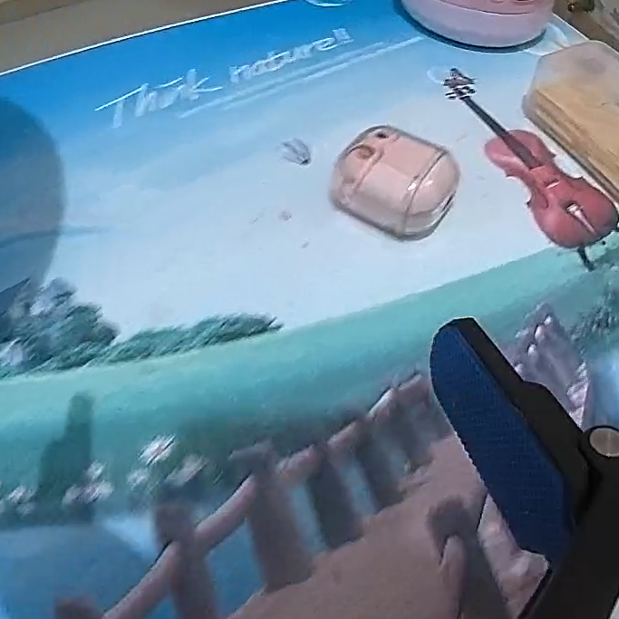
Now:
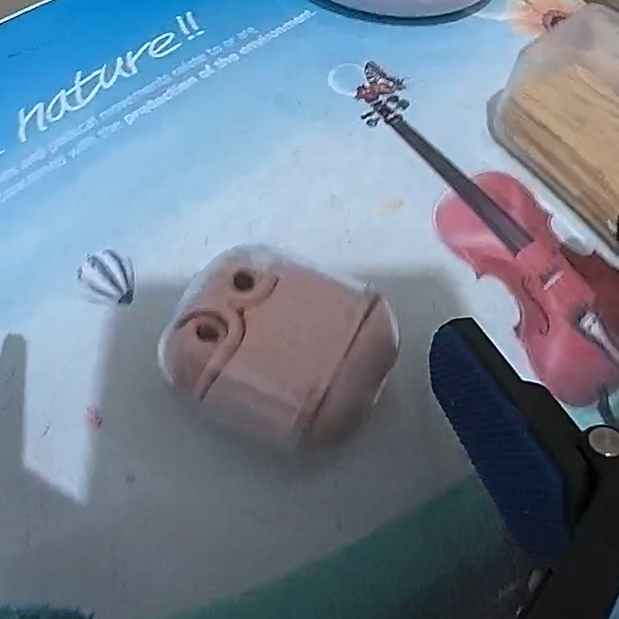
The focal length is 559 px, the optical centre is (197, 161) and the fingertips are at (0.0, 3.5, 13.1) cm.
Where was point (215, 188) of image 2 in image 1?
[361, 116]
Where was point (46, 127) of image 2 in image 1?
[251, 77]
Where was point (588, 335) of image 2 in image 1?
[573, 215]
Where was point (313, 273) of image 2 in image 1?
[416, 138]
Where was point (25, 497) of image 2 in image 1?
[238, 255]
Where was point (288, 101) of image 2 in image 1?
[403, 81]
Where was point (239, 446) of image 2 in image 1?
[370, 228]
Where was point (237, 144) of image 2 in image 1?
[372, 98]
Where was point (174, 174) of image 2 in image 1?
[336, 108]
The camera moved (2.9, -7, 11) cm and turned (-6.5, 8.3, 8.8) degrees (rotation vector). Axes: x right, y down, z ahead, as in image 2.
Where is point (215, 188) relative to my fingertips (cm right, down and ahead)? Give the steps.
Same point in image 1: (361, 116)
Lens distortion: small
Corrected for the turn = (361, 116) rotated by (6.5, -8.3, -8.8) degrees = (265, 36)
Shift in y = 36 - 188 = -152 px
Pixels from centre = 36 - 161 = -125 px
Depth = (focal length × move down - pixels from centre × move ahead) / shift = (559 × (-7) - (-125) × 11) / (-152) = (-3913 - (-1375)) / (-152) = -2538 / (-152) = 16.7 cm
Right of the camera = (x - centre x) × depth / focal length = (215 - 197) × 16.7 / 559 = 0.5 cm
Down from the camera = (y - centre y) × depth / focal length = (188 - 161) × 16.7 / 559 = 0.8 cm
Offset = (right, down, depth) - fingertips = (0.5, 0.8, 16.7) - (0.0, 3.5, 13.1) = (0.5, -2.7, 3.6) cm
If I closed now, would that point be between the fingertips? no
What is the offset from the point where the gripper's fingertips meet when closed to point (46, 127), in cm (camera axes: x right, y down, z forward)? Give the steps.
Same point in image 1: (251, 77)
Lens distortion: small
Corrected for the turn = (251, 77) rotated by (6.5, -8.3, -8.8) degrees = (152, 10)
Shift in y = 10 - 127 = -117 px
Pixels from centre = 10 - 161 = -151 px
Depth = (focal length × move down - pixels from centre × move ahead) / shift = (559 × (-7) - (-151) × 11) / (-117) = (-3913 - (-1661)) / (-117) = -2252 / (-117) = 19.2 cm
Right of the camera = (x - centre x) × depth / focal length = (46 - 197) × 19.2 / 559 = -5.2 cm
Down from the camera = (y - centre y) × depth / focal length = (127 - 161) × 19.2 / 559 = -1.2 cm
Offset = (right, down, depth) - fingertips = (-5.2, -1.2, 19.2) - (0.0, 3.5, 13.1) = (-5.2, -4.7, 6.1) cm
If I closed now, would that point be between the fingertips? no
